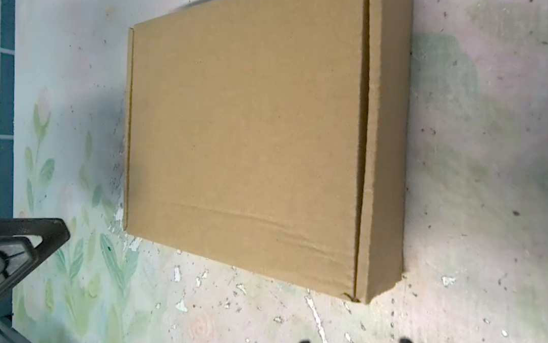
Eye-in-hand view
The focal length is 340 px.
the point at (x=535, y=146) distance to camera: 129mm
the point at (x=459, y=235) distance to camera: 153mm
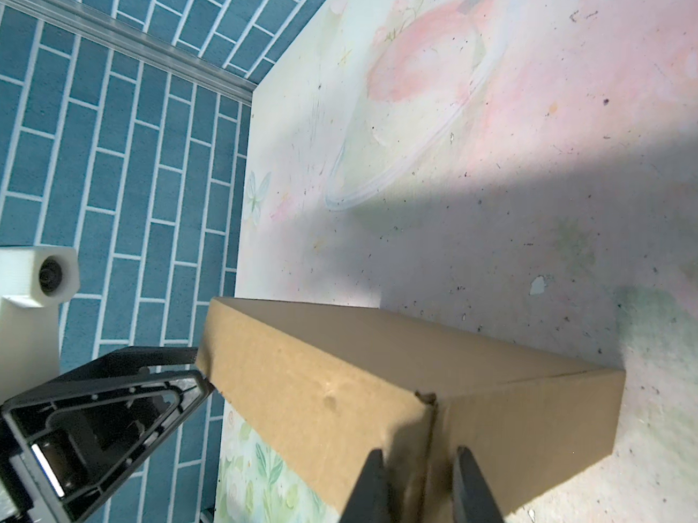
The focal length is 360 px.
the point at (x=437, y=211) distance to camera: 289mm
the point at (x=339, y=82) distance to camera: 460mm
